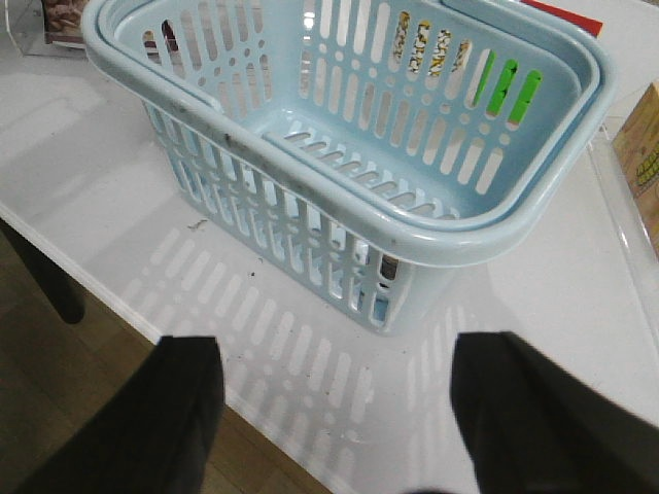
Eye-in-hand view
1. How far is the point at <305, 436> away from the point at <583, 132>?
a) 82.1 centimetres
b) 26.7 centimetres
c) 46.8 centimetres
b)
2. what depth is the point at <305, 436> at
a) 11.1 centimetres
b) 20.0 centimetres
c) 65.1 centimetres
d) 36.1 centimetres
d)
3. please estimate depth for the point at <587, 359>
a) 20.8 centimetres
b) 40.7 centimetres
b)
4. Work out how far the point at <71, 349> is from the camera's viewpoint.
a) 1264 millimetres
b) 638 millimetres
a)
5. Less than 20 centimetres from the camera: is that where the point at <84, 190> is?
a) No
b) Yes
a)
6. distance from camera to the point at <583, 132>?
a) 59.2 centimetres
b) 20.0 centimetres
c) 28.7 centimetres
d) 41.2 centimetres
c)
